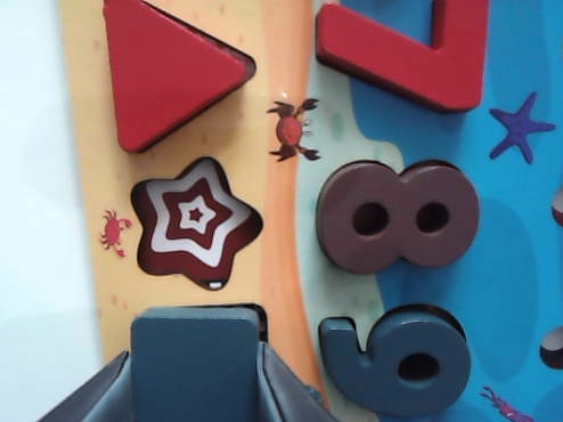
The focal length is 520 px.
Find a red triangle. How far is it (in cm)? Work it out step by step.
Position in the image: (171, 71)
Endpoints: (112, 77), (252, 61)
Span in the image = sqrt((252 - 112)**2 + (77 - 61)**2) = 141 px
Physical span ~ 3.5 cm
Distance from the camera = focal length * physical span / span in the image = 520 * 3.5 / 141 = 12.9 cm
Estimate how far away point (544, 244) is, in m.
0.137
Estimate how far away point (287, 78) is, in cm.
13.0
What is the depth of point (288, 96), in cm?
13.1
